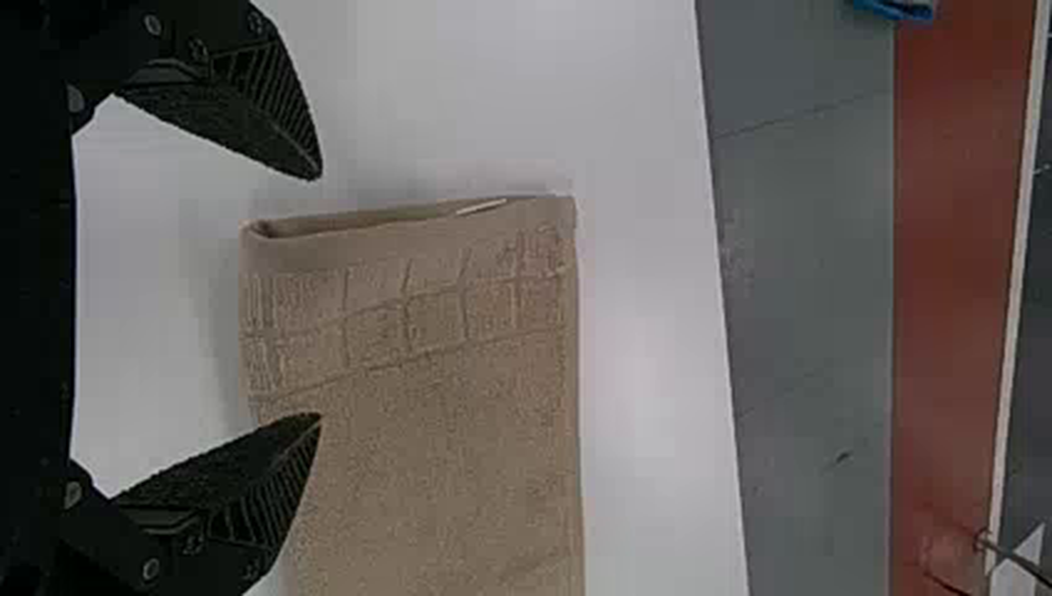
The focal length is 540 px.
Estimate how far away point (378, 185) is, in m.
0.25
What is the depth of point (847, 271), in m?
1.75
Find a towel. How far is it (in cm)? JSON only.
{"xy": [410, 304], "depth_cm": 26.5}
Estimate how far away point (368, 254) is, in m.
0.24
